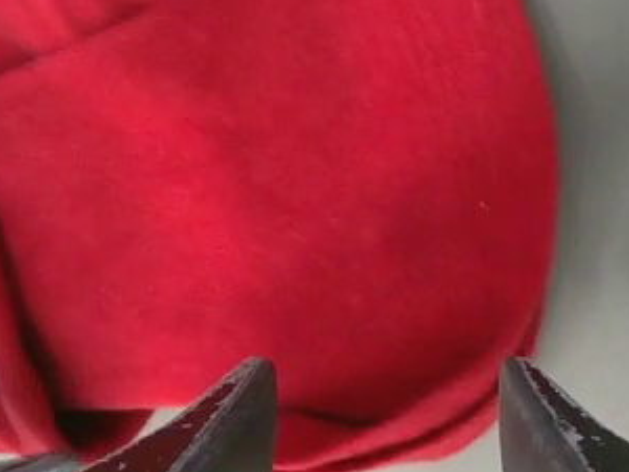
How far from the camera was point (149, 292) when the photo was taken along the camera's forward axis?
0.204 m

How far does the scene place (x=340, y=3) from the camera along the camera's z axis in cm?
16.0

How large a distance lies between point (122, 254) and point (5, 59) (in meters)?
0.051

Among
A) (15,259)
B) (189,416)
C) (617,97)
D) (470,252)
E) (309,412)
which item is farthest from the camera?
(15,259)

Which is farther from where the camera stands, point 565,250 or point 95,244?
point 95,244

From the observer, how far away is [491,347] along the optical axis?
16.9 centimetres

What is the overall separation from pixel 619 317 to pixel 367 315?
0.054 metres

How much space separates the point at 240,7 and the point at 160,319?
0.080m

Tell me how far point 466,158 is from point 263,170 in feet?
0.146

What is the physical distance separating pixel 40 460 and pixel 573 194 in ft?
0.438

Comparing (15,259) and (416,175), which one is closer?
(416,175)

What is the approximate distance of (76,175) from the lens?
0.654 feet

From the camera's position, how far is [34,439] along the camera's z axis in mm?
228

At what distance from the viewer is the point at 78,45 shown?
0.182 meters

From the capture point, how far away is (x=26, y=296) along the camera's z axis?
22.0cm

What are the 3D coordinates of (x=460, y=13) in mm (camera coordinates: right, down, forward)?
(27, -42, 153)

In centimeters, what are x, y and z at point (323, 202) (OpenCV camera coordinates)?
(0.2, -0.7, 17.7)

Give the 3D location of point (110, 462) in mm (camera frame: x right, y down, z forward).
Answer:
(-23, 26, 97)

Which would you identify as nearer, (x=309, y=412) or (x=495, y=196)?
(x=495, y=196)

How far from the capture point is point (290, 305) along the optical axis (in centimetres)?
18.8

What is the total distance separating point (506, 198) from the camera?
161mm

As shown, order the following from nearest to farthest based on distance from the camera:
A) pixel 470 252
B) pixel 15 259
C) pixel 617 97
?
pixel 617 97 < pixel 470 252 < pixel 15 259
